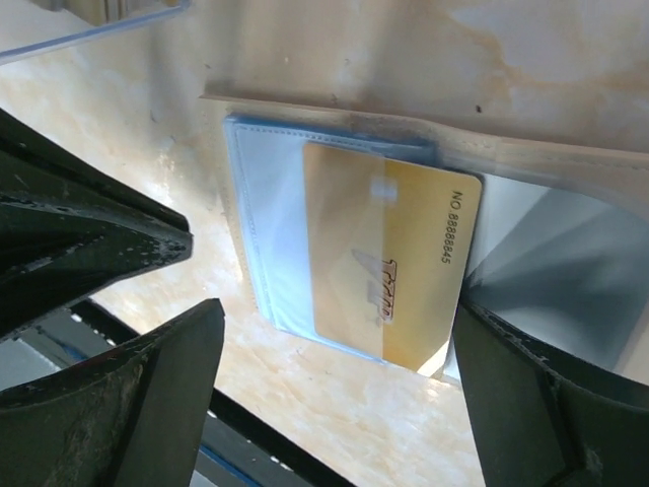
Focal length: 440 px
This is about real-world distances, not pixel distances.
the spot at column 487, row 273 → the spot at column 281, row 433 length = 20 centimetres
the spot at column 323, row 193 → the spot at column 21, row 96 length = 17 centimetres
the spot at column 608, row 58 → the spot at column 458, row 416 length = 15 centimetres
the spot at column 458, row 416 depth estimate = 19 centimetres
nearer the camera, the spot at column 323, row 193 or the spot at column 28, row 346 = the spot at column 323, row 193
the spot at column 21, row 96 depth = 21 centimetres
